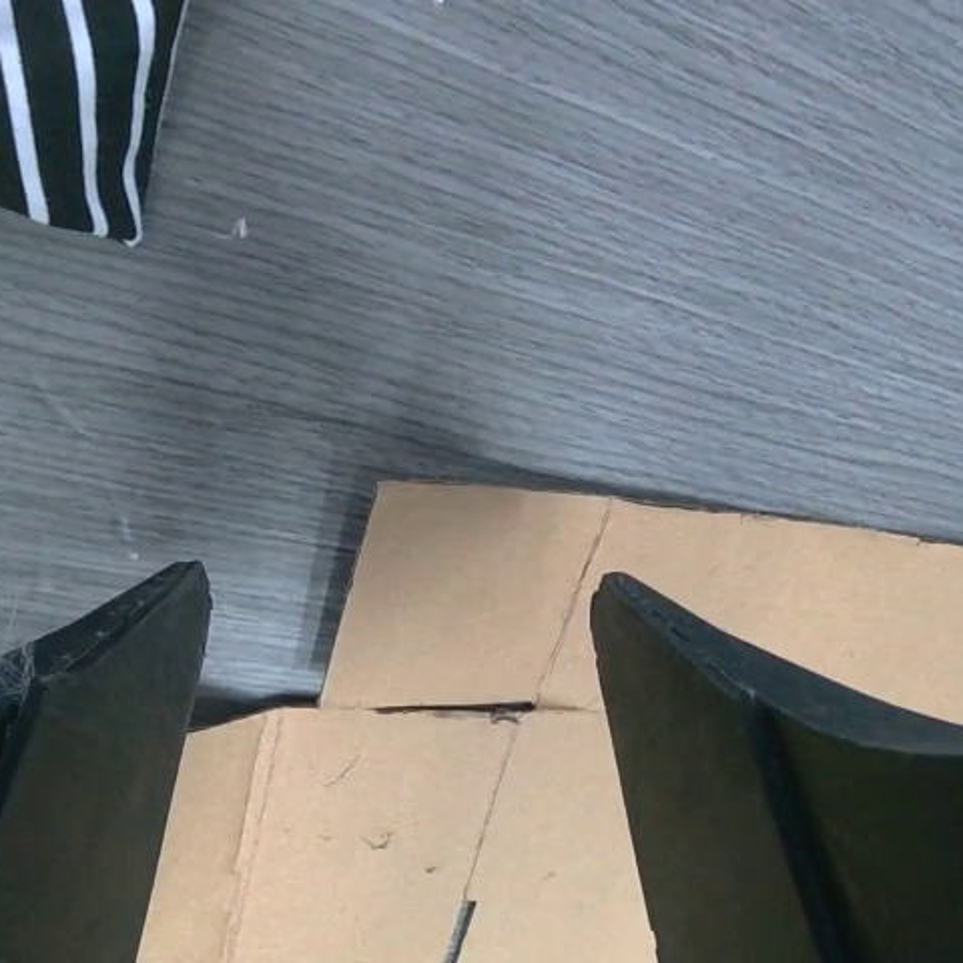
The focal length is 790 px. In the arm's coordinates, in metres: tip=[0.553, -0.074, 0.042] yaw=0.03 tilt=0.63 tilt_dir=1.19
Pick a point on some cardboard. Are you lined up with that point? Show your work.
Cardboard: pixel (348, 831)
Spot straight below the gripper: (363, 533)
Error right in the image ≈ -0.003 m
Error up in the image ≈ -0.081 m
Image right, in the arm's axes = (cos(yaw), sin(yaw)) = (cos(0.03), sin(0.03)) = (1.000, 0.030)
Image up, in the arm's axes = (-sin(yaw), cos(yaw)) = (-0.030, 1.000)
Move = error right × image right + error up × image up = -0.003 × (1.000, 0.030) + (-0.081) × (-0.030, 1.000) = (-0.001, -0.081) m
New position = tip + move = (0.553, -0.074) + (-0.001, -0.081) = (0.552, -0.155) m
Length of the move = √((-0.001)² + (-0.081)²) = 0.081 m
Lined up (within 0.02 m)? 0.081 ≥ 0.02, so no
